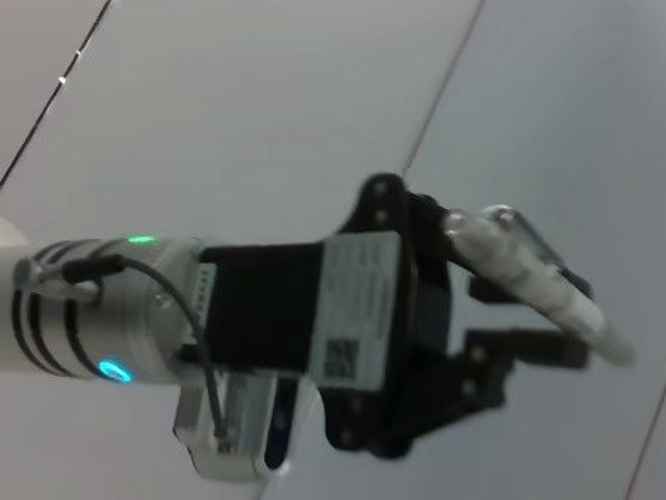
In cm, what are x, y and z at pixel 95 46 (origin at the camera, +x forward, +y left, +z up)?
(87.2, 22.8, 19.6)

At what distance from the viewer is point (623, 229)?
0.755 meters

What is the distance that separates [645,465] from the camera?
25.02 inches

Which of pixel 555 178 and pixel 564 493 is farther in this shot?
pixel 555 178

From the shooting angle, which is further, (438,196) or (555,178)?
(438,196)

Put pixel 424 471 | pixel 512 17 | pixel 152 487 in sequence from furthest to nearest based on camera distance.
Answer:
pixel 512 17 → pixel 152 487 → pixel 424 471

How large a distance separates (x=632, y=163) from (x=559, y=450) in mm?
262

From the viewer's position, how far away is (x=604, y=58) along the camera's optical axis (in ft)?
2.855

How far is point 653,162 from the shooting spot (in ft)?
2.516

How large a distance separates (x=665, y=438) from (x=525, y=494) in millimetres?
116

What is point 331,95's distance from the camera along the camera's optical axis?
0.998 metres

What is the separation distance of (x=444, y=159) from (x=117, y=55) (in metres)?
0.363

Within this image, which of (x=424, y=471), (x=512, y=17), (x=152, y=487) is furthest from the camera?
(x=512, y=17)

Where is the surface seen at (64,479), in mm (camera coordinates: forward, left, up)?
(854, 247, -212)

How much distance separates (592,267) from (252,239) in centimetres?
36.3

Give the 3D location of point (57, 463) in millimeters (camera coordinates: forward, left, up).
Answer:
(850, 253, -196)

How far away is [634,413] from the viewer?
2.173ft

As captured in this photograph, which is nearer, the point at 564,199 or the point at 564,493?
the point at 564,493

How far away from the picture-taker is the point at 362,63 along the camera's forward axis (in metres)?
1.015

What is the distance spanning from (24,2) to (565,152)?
0.524 metres

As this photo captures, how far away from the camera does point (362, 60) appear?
1.015 meters

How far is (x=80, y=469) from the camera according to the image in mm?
860

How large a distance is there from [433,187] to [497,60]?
166 mm
